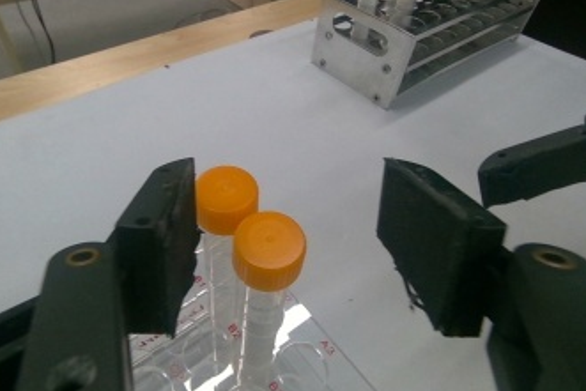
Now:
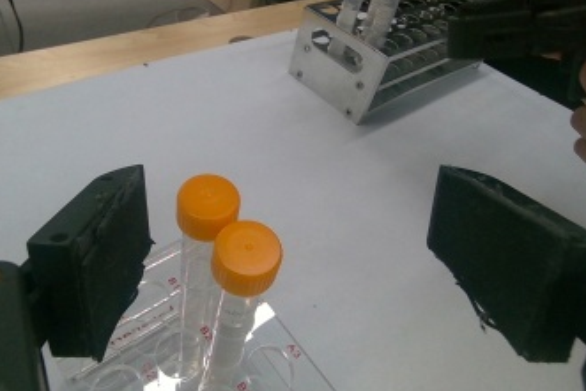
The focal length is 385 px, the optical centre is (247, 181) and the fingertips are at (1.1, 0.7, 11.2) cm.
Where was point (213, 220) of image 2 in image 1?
[231, 213]
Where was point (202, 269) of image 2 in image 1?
[228, 265]
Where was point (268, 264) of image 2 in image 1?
[291, 256]
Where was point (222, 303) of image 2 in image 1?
[248, 299]
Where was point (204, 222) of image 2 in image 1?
[222, 215]
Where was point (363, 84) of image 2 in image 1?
[390, 67]
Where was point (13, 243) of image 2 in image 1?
[48, 249]
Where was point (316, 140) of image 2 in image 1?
[343, 129]
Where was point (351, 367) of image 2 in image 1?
[390, 362]
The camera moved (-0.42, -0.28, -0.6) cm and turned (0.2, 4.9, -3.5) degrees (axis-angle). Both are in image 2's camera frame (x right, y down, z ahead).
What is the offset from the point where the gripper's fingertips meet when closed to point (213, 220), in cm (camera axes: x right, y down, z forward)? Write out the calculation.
Match in image 1: (231, 213)
Lens distortion: small
Without the rotation = (231, 213) rotated by (-0.2, -4.9, 3.5) degrees = (196, 213)
Parallax in x = 196 - 213 = -17 px
Pixels from centre = 196 - 247 = -51 px
Depth = (focal length * move right - pixels from centre * move ahead) / parallax = (385 * (-0.42) - (-51) * (-0.6)) / (-17) = (-161.7 - 30.6) / (-17) = -192.3 / (-17) = 11.3 cm
Right of the camera = (x - centre x) * depth / focal length = (213 - 247) * 11.3 / 385 = -1.0 cm
Down from the camera = (y - centre y) * depth / focal length = (220 - 181) * 11.3 / 385 = 1.1 cm
From the fingertips = (right, down, depth) - fingertips = (-1.0, 1.1, 11.3) - (1.1, 0.7, 11.2) = (-2.1, 0.4, 0.1) cm
Between the fingers? maybe
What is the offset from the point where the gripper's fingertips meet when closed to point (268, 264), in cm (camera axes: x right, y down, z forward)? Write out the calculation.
Match in image 1: (291, 256)
Lens distortion: small
Without the rotation = (291, 256) rotated by (-0.2, -4.9, 3.5) degrees = (253, 259)
Parallax in x = 253 - 268 = -15 px
Pixels from centre = 253 - 247 = 6 px
Depth = (focal length * move right - pixels from centre * move ahead) / parallax = (385 * (-0.42) - 6 * (-0.6)) / (-15) = (-161.7 - (-3.6)) / (-15) = -158.1 / (-15) = 10.5 cm
Right of the camera = (x - centre x) * depth / focal length = (268 - 247) * 10.5 / 385 = 0.6 cm
Down from the camera = (y - centre y) * depth / focal length = (264 - 181) * 10.5 / 385 = 2.3 cm
From the fingertips = (right, down, depth) - fingertips = (0.6, 2.3, 10.5) - (1.1, 0.7, 11.2) = (-0.5, 1.6, -0.7) cm
Between the fingers? maybe
